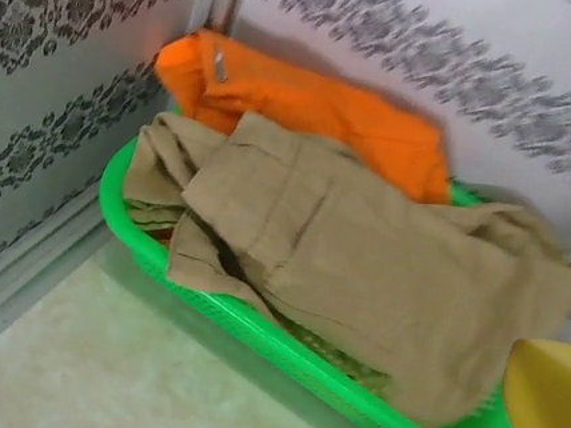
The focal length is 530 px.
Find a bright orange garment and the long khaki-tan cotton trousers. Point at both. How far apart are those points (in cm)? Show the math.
Bright orange garment: at (316, 107), depth ~ 49.9 cm
Long khaki-tan cotton trousers: at (356, 260), depth ~ 43.7 cm
Gap across the image ~ 13.7 cm
Depth gap = 49.9 - 43.7 = 6.2 cm
Distance = sqrt(gap across the image**2 + depth gap**2) = sqrt(13.7**2 + 6.2**2) = 15.0 cm
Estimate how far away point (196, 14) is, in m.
0.546
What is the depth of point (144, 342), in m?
0.445
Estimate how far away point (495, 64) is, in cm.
45.4
